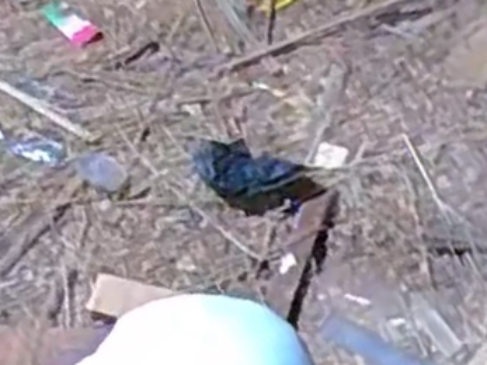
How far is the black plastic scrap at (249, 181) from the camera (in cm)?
106.6
